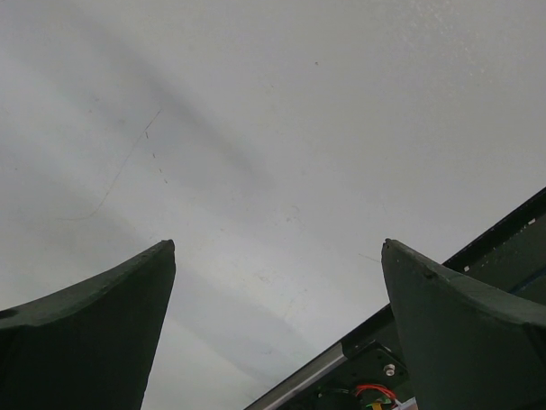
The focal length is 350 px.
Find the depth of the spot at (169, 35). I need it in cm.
roughly 28.7 centimeters
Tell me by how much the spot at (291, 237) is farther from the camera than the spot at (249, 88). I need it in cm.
roughly 5.9 centimeters
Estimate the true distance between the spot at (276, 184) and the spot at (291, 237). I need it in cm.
roughly 6.0 centimeters
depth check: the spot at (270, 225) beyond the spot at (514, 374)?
yep
